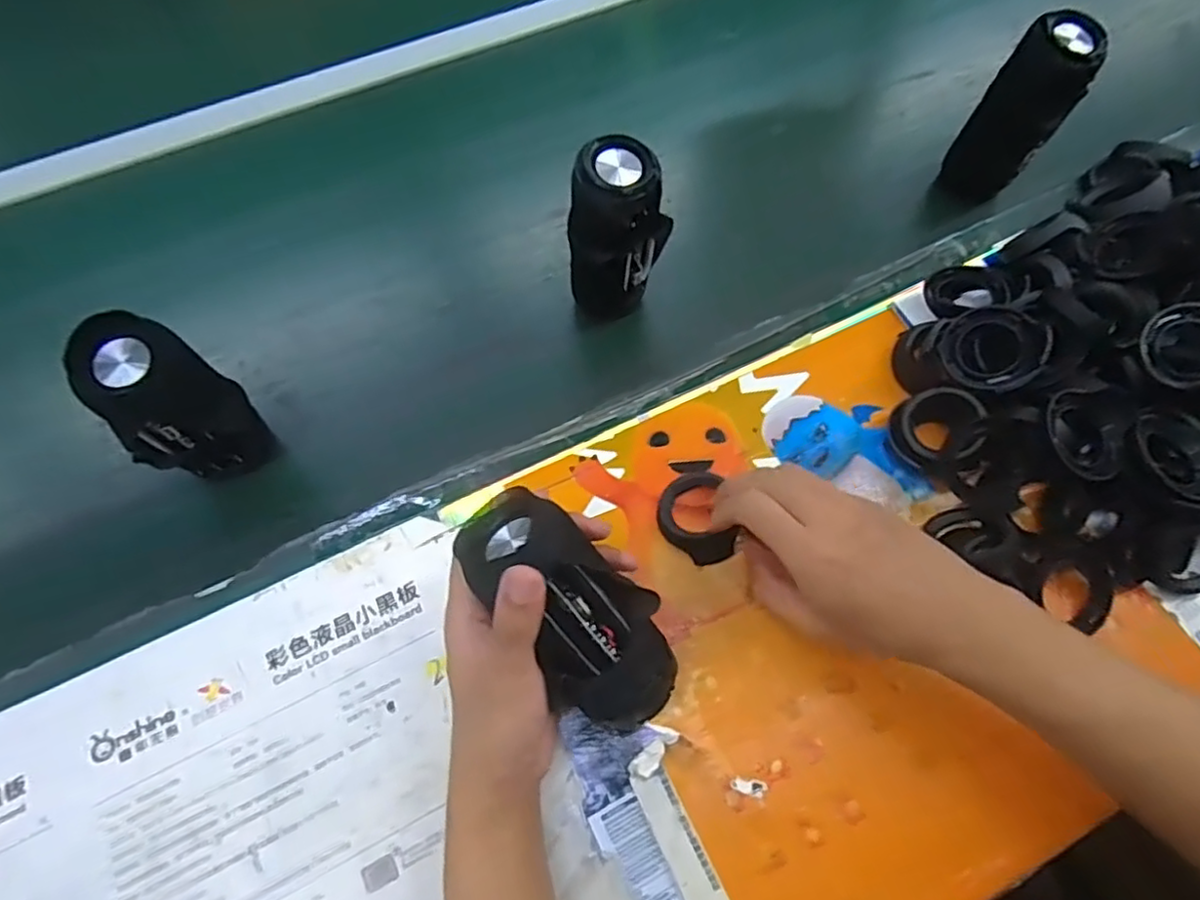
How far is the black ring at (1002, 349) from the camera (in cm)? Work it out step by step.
Endpoints: (936, 346), (1053, 346)
Actual size ≈ 8.5 cm
Size in the image = 1053 - 936 = 117 px
Focal length ≈ 650 px
Distance = focal length × actual size / size in the image = 650 × 8.5 / 117 = 47.2 cm
